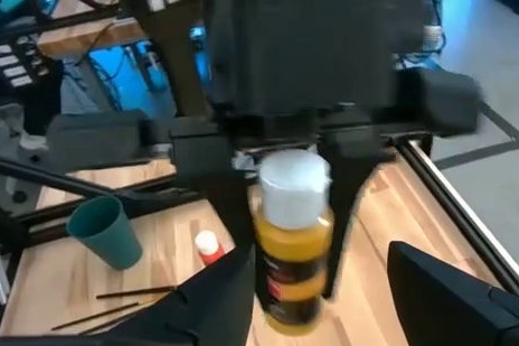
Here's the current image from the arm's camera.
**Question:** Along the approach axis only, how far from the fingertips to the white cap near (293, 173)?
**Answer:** Approximately 4.4cm.

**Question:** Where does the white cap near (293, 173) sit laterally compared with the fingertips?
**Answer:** Left: 1.2cm.

